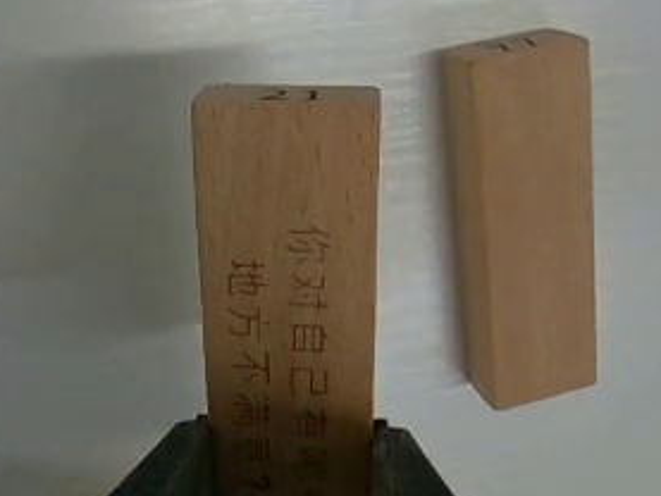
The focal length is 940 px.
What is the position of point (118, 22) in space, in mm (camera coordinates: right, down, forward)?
(-37, -39, 165)

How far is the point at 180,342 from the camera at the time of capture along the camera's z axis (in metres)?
0.188

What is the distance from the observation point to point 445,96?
184 millimetres

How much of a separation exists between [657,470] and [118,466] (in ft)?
0.443

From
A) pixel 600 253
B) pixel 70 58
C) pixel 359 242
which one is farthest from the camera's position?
pixel 600 253

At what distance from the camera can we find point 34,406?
184 mm

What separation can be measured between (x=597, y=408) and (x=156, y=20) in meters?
0.135

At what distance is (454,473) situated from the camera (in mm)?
217

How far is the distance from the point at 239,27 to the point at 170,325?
5.9 cm

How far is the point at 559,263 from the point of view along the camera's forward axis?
189mm

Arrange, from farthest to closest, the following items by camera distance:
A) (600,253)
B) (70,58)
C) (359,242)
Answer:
(600,253) → (70,58) → (359,242)

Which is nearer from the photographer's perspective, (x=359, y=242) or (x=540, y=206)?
(x=359, y=242)

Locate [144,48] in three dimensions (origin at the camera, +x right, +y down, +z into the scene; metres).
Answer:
(-0.033, -0.035, 0.168)

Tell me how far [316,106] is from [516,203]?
2.86 inches

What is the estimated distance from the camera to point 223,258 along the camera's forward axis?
127mm

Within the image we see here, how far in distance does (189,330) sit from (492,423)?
0.248ft

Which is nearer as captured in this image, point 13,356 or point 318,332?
point 318,332

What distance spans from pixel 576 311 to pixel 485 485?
53mm

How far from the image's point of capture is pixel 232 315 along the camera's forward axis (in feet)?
0.425

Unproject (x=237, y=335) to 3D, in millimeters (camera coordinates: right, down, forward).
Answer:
(-13, 12, 130)

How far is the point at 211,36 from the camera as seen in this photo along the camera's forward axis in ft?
0.559

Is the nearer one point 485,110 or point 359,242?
point 359,242

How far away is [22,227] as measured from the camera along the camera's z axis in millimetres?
172
